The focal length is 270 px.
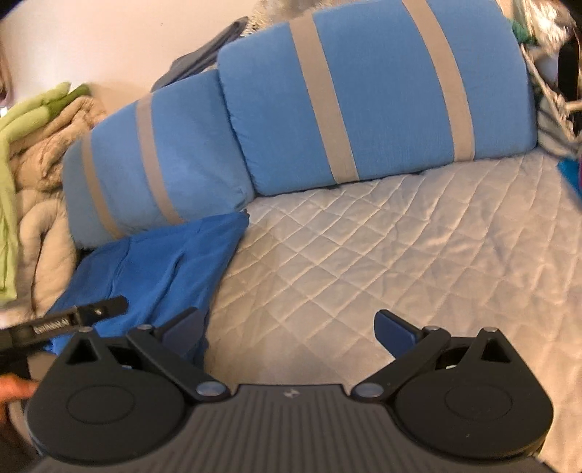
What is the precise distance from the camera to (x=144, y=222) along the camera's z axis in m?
0.549

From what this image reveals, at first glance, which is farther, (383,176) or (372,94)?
(383,176)

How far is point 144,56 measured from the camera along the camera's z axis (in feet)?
2.066

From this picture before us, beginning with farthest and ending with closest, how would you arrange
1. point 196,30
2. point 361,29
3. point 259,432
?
point 196,30 > point 361,29 > point 259,432

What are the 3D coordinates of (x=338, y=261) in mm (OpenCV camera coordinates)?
(62, 19, 353)

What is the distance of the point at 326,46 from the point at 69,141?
0.782 m

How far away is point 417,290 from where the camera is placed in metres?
0.272

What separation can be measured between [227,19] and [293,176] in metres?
0.548

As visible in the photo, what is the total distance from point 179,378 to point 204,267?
0.305m

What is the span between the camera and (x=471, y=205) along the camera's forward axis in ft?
1.027

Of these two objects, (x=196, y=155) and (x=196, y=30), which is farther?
(x=196, y=30)

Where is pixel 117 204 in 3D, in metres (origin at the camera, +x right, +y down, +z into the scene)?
(-0.398, -0.098, 0.527)

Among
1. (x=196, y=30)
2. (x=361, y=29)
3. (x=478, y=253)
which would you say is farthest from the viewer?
(x=196, y=30)

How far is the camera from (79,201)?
53.7cm

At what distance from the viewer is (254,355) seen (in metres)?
0.283

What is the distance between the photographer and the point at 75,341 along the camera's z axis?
0.065m

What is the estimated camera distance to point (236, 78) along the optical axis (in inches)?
16.65

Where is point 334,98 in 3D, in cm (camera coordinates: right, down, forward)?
(7.0, -23.8, 38.6)

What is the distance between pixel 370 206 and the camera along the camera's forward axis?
40.8 cm

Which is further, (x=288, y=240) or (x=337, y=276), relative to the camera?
(x=288, y=240)

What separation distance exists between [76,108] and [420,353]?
1107mm

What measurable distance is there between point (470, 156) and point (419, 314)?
1.015 ft

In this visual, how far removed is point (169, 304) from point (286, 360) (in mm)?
172
